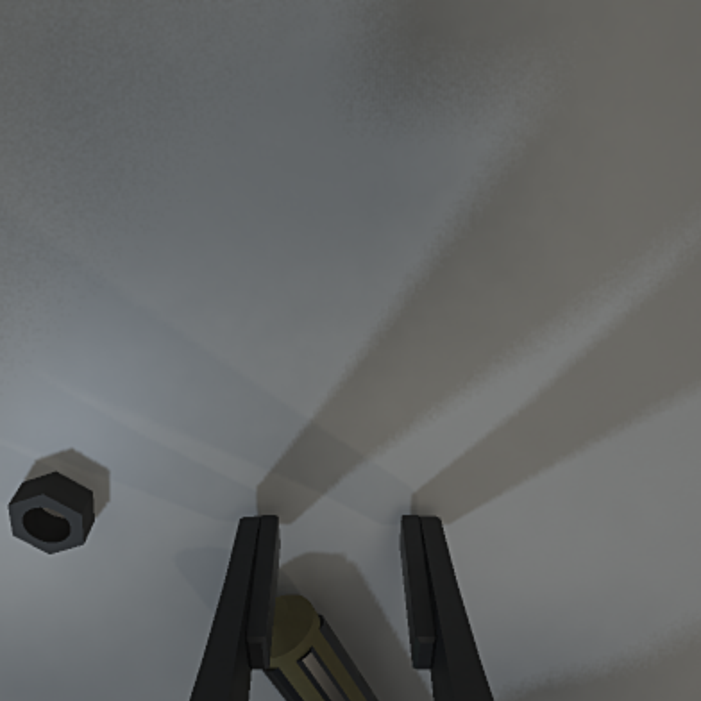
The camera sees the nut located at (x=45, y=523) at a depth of 94 mm.
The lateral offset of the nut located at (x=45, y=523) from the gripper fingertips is 41 mm to the left.
